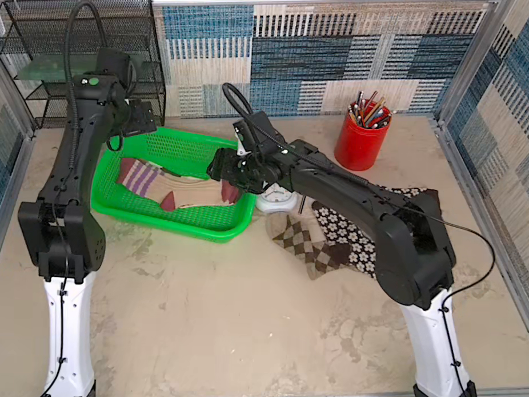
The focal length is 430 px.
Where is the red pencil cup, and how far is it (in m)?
(360, 138), 1.036 m
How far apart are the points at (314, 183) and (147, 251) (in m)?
0.472
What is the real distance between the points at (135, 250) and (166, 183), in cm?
17.7
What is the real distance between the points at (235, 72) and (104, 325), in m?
0.691
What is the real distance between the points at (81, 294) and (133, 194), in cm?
45.5
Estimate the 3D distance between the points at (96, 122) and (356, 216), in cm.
40.9
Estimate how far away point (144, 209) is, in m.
1.037
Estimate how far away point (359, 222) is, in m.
0.611
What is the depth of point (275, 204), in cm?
101.9
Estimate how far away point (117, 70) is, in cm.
76.4
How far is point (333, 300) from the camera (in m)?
0.898
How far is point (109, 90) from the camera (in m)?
0.685
